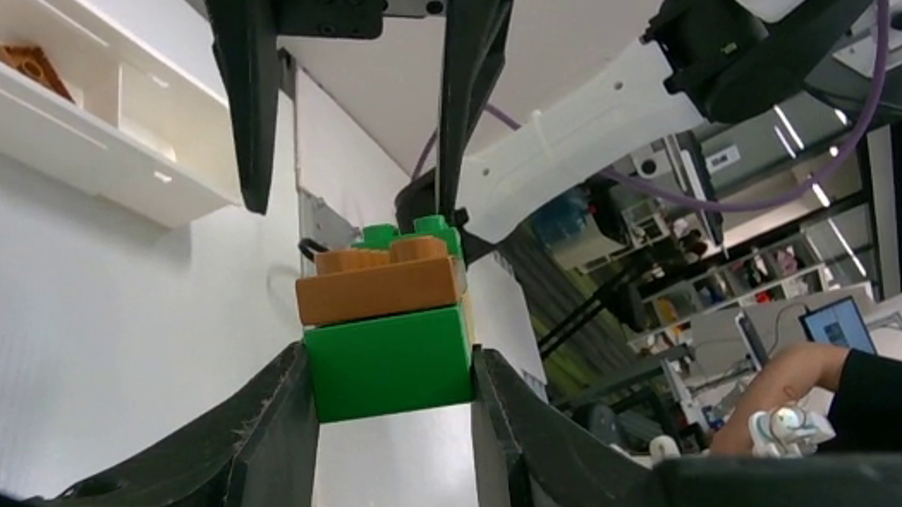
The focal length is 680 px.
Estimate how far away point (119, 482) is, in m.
0.075
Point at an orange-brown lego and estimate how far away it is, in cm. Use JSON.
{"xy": [359, 284], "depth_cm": 13.5}
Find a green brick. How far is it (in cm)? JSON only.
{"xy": [402, 361], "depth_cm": 13.4}
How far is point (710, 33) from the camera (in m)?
0.445
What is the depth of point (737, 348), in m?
2.981
